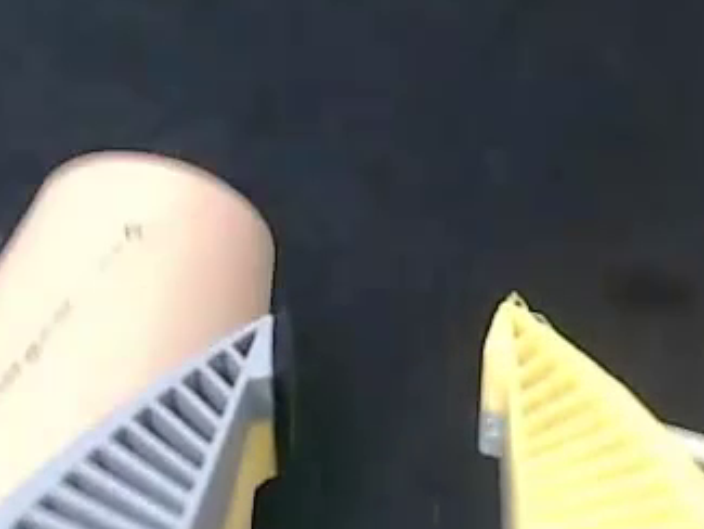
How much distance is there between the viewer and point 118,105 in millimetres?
258

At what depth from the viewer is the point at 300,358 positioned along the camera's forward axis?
9.07 inches

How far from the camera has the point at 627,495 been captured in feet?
0.326

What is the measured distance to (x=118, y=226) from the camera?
0.589 ft

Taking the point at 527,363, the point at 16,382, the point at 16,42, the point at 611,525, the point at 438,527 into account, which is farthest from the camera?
the point at 16,42

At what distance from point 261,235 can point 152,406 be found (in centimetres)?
9.7

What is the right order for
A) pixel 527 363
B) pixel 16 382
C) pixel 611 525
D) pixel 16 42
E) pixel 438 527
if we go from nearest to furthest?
pixel 611 525 → pixel 527 363 → pixel 16 382 → pixel 438 527 → pixel 16 42

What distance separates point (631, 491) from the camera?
10.0 centimetres

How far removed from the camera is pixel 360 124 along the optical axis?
0.863 ft

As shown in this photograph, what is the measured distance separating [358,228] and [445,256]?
0.023 metres

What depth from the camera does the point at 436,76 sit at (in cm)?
27.3

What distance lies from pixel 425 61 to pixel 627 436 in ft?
0.605

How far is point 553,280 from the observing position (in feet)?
0.809

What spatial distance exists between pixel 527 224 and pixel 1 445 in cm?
14.7

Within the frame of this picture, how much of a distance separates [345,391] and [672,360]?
3.10 inches

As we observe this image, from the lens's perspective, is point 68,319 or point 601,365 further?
point 601,365

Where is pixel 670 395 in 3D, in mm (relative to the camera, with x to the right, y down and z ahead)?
(74, 30, 236)

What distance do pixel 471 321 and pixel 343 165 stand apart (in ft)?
0.173

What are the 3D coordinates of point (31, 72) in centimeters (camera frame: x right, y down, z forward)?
(-8.6, -5.1, 26.0)

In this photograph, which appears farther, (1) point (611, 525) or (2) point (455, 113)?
(2) point (455, 113)

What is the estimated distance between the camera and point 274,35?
274 mm

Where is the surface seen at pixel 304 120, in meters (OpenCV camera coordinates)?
(-0.013, -0.039, 0.262)

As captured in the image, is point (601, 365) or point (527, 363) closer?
point (527, 363)
